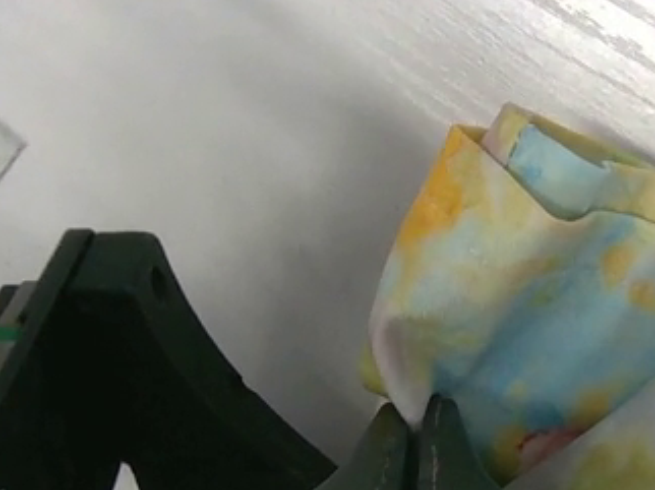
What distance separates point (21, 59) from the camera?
0.24 meters

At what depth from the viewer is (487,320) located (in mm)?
138

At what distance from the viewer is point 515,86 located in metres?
0.17

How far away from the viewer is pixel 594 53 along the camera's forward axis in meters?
0.16

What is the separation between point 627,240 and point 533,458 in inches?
1.71

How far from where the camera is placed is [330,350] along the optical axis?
0.684 feet

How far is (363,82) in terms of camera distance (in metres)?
0.19

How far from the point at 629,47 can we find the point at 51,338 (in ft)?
0.40

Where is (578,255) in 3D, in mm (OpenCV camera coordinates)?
(45, 2, 140)

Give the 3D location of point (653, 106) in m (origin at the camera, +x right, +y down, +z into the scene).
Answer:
(0.066, -0.028, 0.158)

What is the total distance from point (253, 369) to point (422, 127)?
8.2 cm

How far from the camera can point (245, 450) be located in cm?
16.5

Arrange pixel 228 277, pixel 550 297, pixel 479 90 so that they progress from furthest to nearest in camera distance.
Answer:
pixel 228 277 → pixel 479 90 → pixel 550 297

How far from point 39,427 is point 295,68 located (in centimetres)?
10.5

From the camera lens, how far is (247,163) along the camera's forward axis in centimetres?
21.2

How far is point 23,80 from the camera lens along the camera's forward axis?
0.804 feet

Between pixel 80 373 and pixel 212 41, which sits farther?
pixel 212 41

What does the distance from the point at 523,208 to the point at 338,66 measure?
0.239 feet

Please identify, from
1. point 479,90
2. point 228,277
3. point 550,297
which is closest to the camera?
point 550,297

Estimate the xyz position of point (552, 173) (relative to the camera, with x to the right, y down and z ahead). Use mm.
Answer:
(40, -13, 141)

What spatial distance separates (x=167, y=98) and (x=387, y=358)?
0.368 ft

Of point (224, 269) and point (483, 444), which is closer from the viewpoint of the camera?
point (483, 444)

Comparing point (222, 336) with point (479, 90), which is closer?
point (479, 90)
